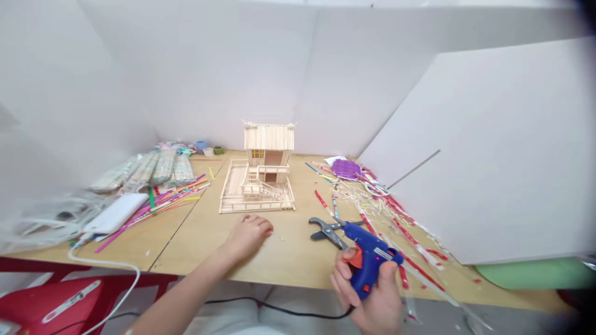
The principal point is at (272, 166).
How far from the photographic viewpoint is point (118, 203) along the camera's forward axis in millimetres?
437

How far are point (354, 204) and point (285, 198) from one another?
0.236 m

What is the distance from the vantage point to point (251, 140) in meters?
0.440

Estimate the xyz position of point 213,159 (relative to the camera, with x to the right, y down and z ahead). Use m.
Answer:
(-0.282, -0.046, 0.702)

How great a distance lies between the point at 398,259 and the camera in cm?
21.5

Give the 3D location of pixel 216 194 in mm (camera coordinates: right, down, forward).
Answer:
(-197, 128, 512)

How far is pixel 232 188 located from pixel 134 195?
0.993ft

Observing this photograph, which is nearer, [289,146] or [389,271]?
[389,271]

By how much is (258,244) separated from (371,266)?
0.228 m

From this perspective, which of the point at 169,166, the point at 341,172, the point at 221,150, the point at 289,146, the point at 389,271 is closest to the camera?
the point at 389,271

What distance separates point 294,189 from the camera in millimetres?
558

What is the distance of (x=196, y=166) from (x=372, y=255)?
0.661 metres

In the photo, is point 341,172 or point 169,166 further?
point 341,172

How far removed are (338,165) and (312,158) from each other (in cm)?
13.0

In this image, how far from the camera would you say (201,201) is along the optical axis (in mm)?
482

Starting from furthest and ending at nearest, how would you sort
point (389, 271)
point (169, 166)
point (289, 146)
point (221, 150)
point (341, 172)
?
1. point (221, 150)
2. point (341, 172)
3. point (169, 166)
4. point (289, 146)
5. point (389, 271)

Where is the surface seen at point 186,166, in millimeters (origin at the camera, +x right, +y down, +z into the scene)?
(-359, -2, 613)

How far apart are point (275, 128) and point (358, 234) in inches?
15.13

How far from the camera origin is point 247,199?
470 millimetres

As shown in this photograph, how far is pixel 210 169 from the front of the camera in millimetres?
623

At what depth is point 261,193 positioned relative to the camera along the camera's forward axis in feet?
1.497

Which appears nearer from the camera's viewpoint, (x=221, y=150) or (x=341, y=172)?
(x=341, y=172)

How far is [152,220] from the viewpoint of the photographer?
1.379 ft
